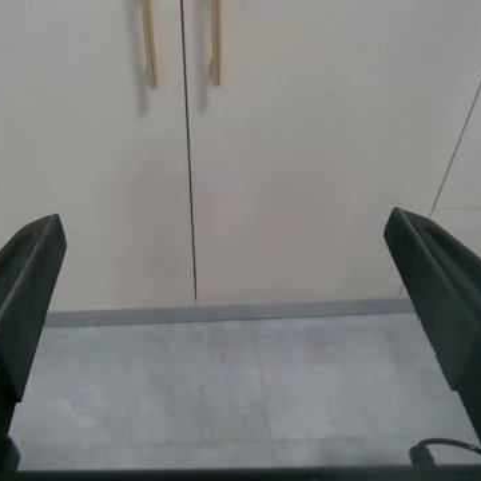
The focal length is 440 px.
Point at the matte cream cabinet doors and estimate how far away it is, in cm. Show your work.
Position in the image: (332, 146)
Opposite edges: (193, 151), (452, 151)
Size in the image = 452 - 193 = 259 px
Physical size ≈ 40.7 cm
Depth = focal length · physical size / size in the image = 440 · 40.7 / 259 = 69.1 cm
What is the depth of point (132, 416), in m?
0.838
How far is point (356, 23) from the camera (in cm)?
54.8
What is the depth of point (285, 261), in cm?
82.4
